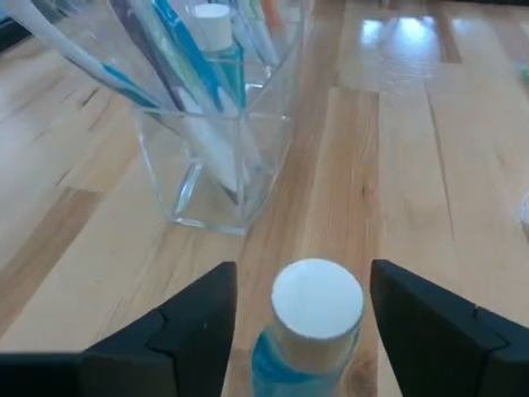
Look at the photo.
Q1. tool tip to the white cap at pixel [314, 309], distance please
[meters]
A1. 0.022 metres

